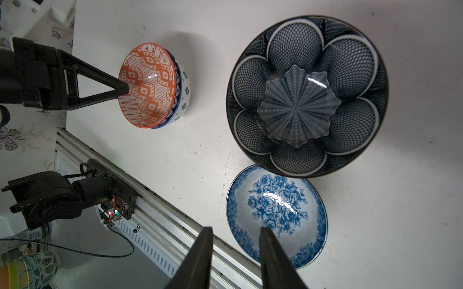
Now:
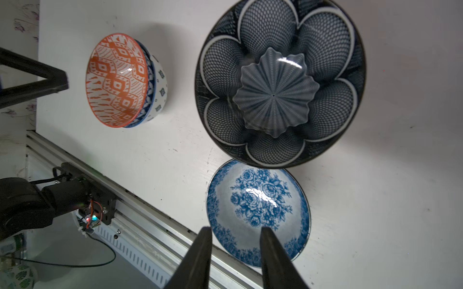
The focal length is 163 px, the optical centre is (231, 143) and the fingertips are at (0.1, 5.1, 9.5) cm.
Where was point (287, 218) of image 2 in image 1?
[303, 223]
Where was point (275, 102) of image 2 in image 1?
[296, 114]
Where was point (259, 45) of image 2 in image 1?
[284, 62]
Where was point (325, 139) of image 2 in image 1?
[347, 153]
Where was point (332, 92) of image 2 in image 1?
[354, 109]
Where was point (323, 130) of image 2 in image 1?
[344, 144]
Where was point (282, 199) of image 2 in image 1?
[298, 204]
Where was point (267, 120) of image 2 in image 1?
[288, 131]
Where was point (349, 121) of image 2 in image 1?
[371, 138]
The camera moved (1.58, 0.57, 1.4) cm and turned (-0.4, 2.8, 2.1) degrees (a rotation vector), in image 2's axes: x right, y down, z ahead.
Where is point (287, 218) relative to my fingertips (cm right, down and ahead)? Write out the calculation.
Match in image 1: (303, 223)
Lens distortion: small
Corrected for the turn = (303, 223) rotated by (0.4, -2.8, -2.1) degrees = (296, 218)
Disparity in x = 296 - 287 = 9 px, too small to triangulate
Depth by eye ≈ 19.9 cm
Right of the camera ≈ 6.8 cm
Down from the camera ≈ 8.5 cm
Offset = (right, down, depth) - fingertips = (6.8, 8.5, 19.9) - (0.1, 5.1, 9.5) = (6.7, 3.4, 10.4) cm
Between the fingers? no
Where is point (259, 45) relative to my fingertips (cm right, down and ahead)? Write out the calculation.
Match in image 1: (284, 62)
Lens distortion: small
Corrected for the turn = (284, 62) rotated by (0.4, -2.8, -2.1) degrees = (273, 60)
Disparity in y = 60 - 45 = 15 px
Pixels from centre = 60 - 143 = -83 px
Depth = (focal length · move down - pixels from centre · move ahead) / disparity = (163 · 0.57 - (-83) · 1.4) / 15 = (92.91 - (-116.2)) / 15 = 209.11 / 15 = 13.9 cm
Right of the camera ≈ 2.3 cm
Down from the camera ≈ -7.9 cm
Offset = (right, down, depth) - fingertips = (2.3, -7.9, 13.9) - (0.1, 5.1, 9.5) = (2.2, -13.0, 4.4) cm
Between the fingers? no
